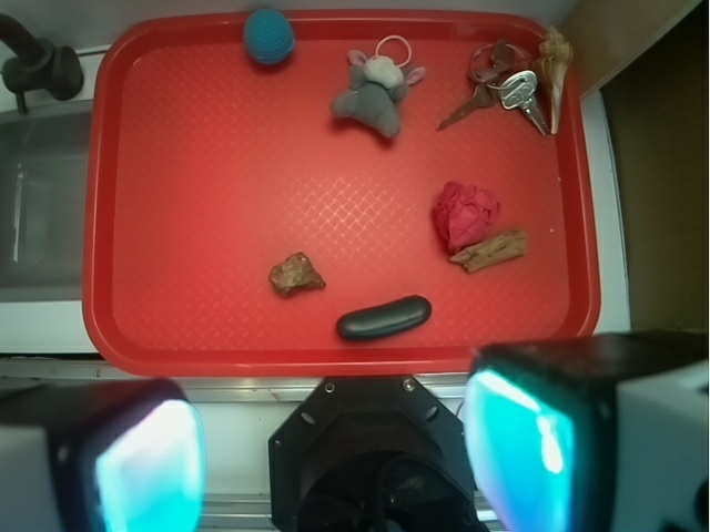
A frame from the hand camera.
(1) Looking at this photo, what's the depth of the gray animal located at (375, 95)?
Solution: 27.8 centimeters
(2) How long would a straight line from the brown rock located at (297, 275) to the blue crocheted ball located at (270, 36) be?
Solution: 19.1 centimeters
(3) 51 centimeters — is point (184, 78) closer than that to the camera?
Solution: Yes
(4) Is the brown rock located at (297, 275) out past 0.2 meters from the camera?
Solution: Yes
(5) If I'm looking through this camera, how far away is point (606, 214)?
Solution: 30.9 centimeters
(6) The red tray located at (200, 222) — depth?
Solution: 29.5 centimeters
